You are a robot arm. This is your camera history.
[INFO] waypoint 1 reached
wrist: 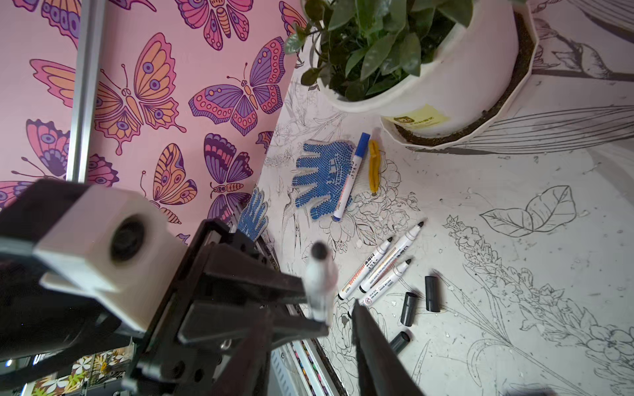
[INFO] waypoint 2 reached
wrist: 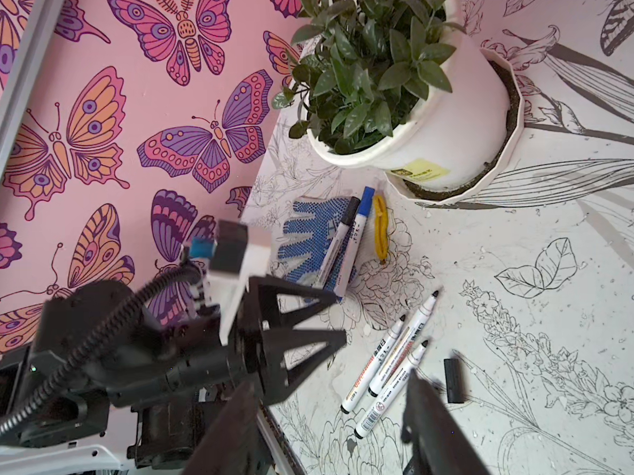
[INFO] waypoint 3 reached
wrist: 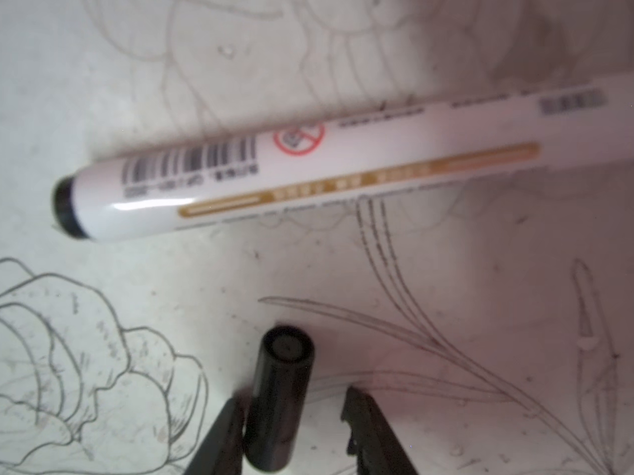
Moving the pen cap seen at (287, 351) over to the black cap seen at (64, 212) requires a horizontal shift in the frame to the left.
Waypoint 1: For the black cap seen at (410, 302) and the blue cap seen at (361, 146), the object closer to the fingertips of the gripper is the black cap.
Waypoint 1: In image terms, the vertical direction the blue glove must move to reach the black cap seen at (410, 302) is down.
